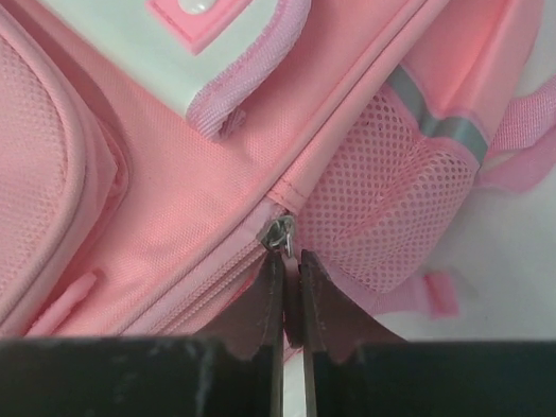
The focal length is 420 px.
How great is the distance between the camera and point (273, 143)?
0.154 meters

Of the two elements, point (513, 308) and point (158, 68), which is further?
point (513, 308)

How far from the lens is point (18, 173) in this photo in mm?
164

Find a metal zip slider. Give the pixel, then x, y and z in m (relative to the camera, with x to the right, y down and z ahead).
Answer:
(281, 235), at (0.001, 0.010, 0.155)

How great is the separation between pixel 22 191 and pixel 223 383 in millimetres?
159

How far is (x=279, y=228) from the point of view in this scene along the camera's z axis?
0.154 metres

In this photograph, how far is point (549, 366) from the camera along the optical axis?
3.1 cm

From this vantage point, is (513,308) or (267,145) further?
(513,308)

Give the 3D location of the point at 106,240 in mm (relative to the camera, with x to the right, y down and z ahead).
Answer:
(-69, 13, 170)

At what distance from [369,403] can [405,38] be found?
0.148 meters

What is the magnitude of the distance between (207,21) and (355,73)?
57 millimetres

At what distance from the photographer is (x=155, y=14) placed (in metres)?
0.156

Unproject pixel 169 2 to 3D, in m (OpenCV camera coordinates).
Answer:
(-0.040, -0.077, 0.155)

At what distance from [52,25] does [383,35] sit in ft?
0.449

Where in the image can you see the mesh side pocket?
(382, 214)

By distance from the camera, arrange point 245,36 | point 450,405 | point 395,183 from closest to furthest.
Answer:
point 450,405 < point 245,36 < point 395,183

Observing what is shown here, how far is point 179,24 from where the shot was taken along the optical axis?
153 millimetres

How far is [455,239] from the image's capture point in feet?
0.800

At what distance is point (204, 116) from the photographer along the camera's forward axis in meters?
0.148
